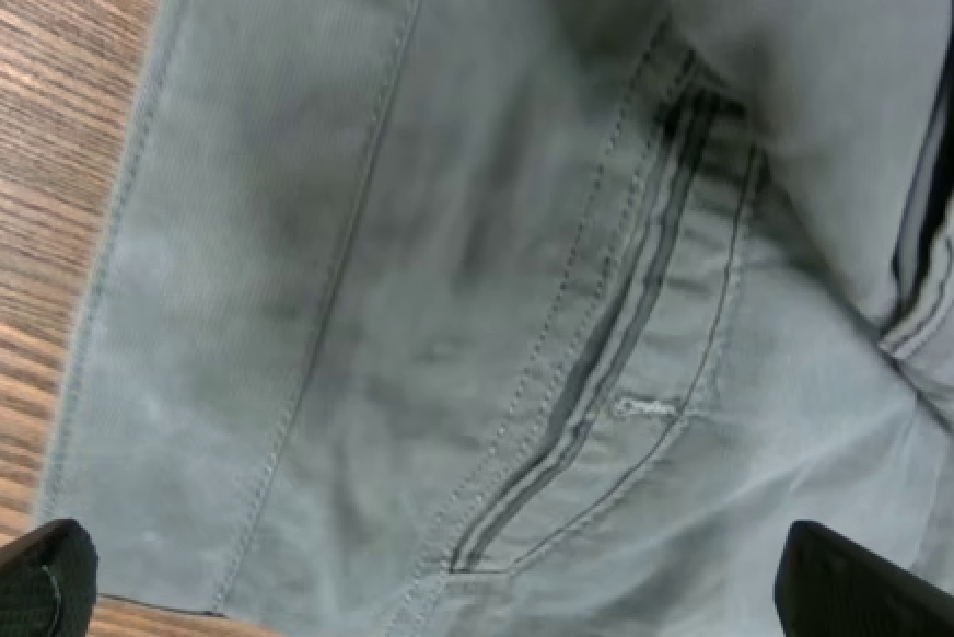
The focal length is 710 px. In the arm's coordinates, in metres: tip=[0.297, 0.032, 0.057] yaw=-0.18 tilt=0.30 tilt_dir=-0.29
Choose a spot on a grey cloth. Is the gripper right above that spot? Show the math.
Grey cloth: at (515, 338)
Spot straight below the gripper: (339, 307)
Error right in the picture ≈ 0.042 m
Error up in the picture ≈ -0.014 m
Picture right, in the arm's axes = (cos(yaw), sin(yaw)) = (cos(-0.18), sin(-0.18)) = (0.984, -0.179)
Picture up, in the arm's axes = (-sin(yaw), cos(yaw)) = (0.179, 0.984)
Move = error right * picture right + error up * picture up = 0.042 * (0.984, -0.179) + (-0.014) * (0.179, 0.984) = (0.039, -0.021) m
Target = tip + move = (0.297, 0.032) + (0.039, -0.021) = (0.336, 0.011) m
Length of the move = sqrt(0.039^2 + (-0.021)^2) = 0.044 m
Lined up (within 0.02 m)? 0.044 >= 0.02, so no
